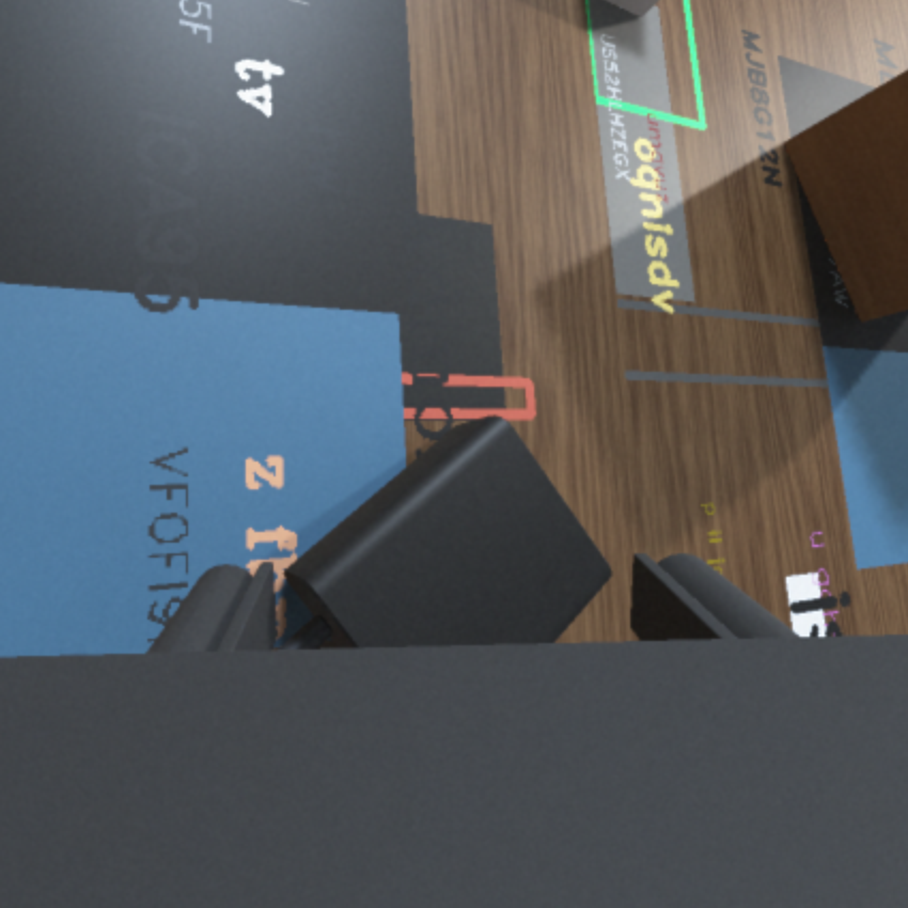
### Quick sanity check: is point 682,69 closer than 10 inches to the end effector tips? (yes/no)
yes

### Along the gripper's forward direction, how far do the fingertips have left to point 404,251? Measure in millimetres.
43

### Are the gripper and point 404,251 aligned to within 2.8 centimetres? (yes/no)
no

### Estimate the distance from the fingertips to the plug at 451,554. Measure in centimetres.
0.7

